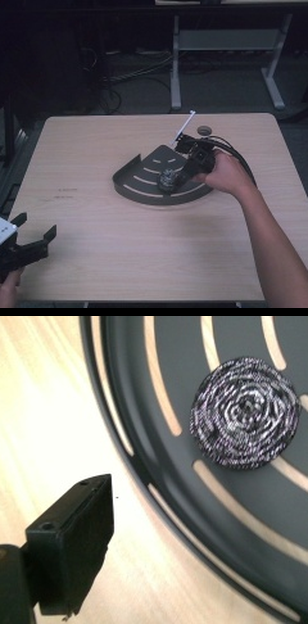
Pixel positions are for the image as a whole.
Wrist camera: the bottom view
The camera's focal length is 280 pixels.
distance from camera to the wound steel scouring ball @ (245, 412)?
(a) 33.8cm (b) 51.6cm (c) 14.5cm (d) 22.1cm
(c) 14.5cm
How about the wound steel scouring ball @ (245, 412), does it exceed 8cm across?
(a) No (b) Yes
(a) No
